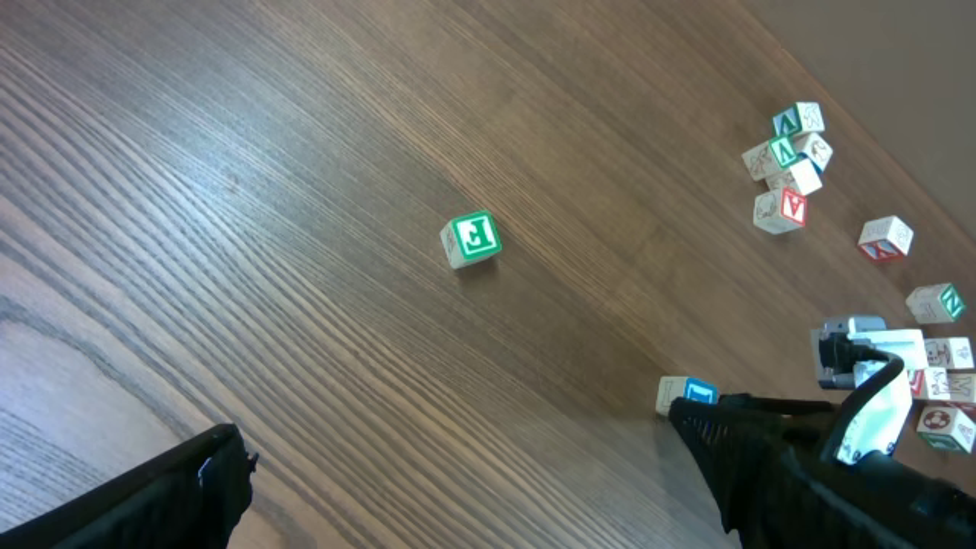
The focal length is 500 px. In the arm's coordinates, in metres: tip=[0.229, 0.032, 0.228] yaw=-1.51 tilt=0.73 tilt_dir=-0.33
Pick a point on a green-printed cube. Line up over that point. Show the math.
Green-printed cube: pixel (468, 234)
Spot straight below the gripper: (365, 402)
Gap right in the picture ≈ 0.059 m
Gap up in the picture ≈ 0.111 m
Picture right, in the arm's axes = (cos(yaw), sin(yaw)) = (cos(-1.51), sin(-1.51)) = (0.061, -0.998)
Picture up, in the arm's axes = (-sin(yaw), cos(yaw)) = (0.998, 0.061)
Move = gap right × picture right + gap up × picture up = 0.059 × (0.061, -0.998) + 0.111 × (0.998, 0.061) = (0.114, -0.052) m
Target = tip + move = (0.229, 0.032) + (0.114, -0.052) = (0.343, -0.020) m
Length of the move = √(0.114² + (-0.052)²) = 0.125 m
Already lined up (within 0.02 m)? 0.125 ≥ 0.02, so no
